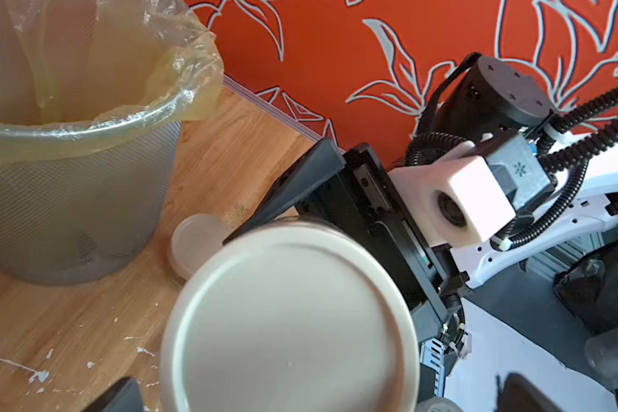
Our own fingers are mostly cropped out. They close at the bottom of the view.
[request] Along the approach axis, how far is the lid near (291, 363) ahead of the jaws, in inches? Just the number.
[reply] 0.6
